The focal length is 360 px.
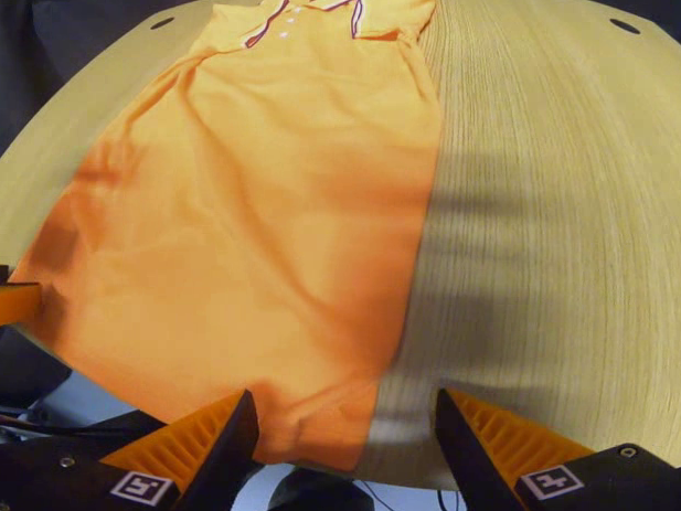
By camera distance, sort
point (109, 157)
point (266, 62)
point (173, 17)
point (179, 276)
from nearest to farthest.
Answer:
point (179, 276), point (109, 157), point (266, 62), point (173, 17)

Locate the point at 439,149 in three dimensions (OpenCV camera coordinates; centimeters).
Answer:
(6.1, -7.3, 20.1)

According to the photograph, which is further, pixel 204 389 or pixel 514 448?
pixel 204 389

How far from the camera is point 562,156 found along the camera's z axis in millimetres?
183

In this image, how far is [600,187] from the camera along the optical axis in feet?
0.550

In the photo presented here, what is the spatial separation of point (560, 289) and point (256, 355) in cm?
14.9

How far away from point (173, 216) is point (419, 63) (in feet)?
0.771

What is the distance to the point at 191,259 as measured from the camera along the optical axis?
18.8 cm

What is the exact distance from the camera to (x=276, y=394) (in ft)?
0.477

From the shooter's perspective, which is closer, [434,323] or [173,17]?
[434,323]

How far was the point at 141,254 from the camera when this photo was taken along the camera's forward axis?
0.195 meters

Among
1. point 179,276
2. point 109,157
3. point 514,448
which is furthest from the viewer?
point 109,157

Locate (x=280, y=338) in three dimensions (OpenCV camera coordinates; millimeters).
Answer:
(-28, 44, 160)

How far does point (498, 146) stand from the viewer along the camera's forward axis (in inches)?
7.67

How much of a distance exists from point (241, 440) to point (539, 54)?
1.303ft

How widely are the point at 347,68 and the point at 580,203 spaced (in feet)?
0.721

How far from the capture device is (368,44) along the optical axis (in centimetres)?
28.3

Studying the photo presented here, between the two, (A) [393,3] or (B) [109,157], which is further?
(A) [393,3]

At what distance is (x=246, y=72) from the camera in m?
0.288

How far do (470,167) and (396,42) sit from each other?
0.193 metres

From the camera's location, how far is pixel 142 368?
16.2 centimetres

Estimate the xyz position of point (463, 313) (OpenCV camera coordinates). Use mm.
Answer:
(55, 30, 152)

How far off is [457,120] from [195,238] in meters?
0.186
